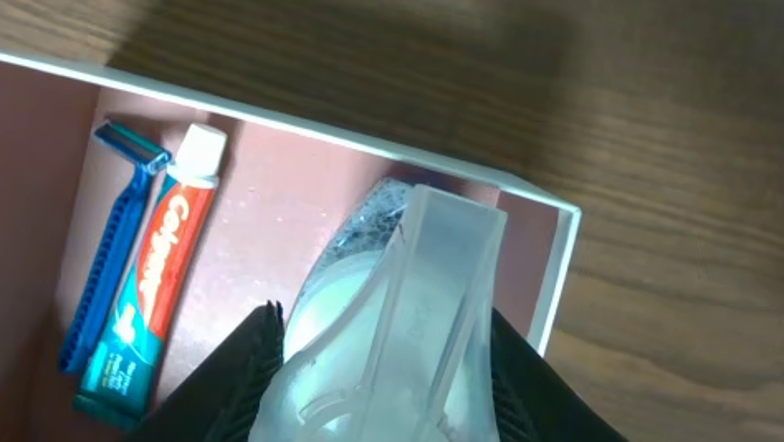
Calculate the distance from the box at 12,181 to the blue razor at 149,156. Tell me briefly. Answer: About 4.9 cm, straight-line.
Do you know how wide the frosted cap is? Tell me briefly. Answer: I'd say 1.7 cm.
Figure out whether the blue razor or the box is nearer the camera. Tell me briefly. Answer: Looks like the box.
